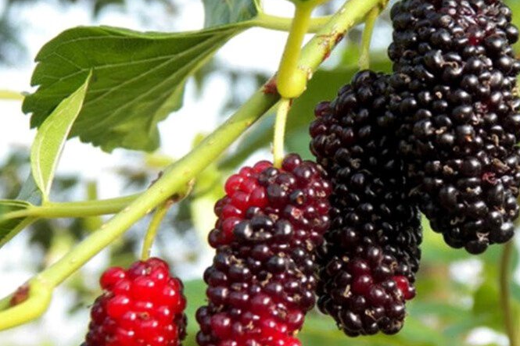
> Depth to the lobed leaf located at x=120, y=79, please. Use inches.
8.0 in
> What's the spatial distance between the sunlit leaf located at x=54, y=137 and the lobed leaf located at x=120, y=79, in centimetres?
2.0 cm
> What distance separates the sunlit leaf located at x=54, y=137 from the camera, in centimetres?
18.6 cm
